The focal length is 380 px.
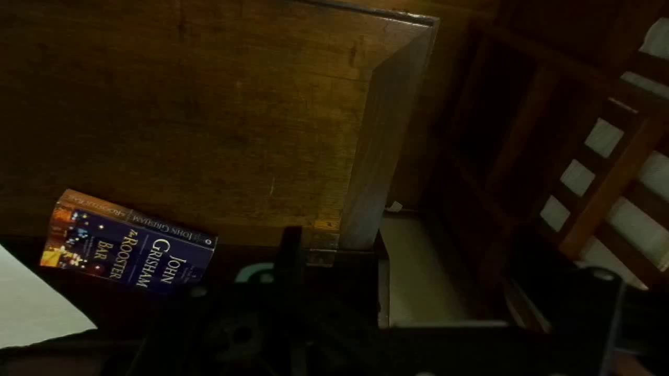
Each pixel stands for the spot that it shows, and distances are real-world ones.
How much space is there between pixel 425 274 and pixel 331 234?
0.802 metres

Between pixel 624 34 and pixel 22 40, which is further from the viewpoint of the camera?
pixel 624 34

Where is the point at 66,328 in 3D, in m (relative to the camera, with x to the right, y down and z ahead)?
(-0.429, 0.220, 0.608)

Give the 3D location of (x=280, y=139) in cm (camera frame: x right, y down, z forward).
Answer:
(-7.0, -6.3, 47.2)

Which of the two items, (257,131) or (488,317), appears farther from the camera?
(488,317)

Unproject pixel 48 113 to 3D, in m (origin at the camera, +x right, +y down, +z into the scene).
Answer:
(-0.315, -0.084, 0.420)

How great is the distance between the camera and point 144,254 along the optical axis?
0.511 meters

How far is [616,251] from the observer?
758 mm

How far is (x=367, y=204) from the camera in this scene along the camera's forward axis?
1.798 ft

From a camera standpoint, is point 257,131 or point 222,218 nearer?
point 257,131

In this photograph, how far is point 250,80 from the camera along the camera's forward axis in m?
0.426

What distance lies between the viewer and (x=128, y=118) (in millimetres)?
433

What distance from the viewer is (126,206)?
19.56 inches

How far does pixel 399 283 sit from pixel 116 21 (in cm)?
107.3

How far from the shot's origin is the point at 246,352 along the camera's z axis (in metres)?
0.113

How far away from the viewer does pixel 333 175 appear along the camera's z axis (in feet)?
1.684

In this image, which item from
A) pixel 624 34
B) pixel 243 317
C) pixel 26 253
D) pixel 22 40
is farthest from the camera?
pixel 624 34

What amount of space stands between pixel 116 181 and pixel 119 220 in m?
0.049

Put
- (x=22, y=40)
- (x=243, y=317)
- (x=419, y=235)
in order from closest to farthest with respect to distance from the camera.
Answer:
(x=243, y=317), (x=22, y=40), (x=419, y=235)

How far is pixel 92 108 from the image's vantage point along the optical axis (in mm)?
422

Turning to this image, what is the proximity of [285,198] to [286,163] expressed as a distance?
55mm

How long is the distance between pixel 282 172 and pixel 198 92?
0.456 ft
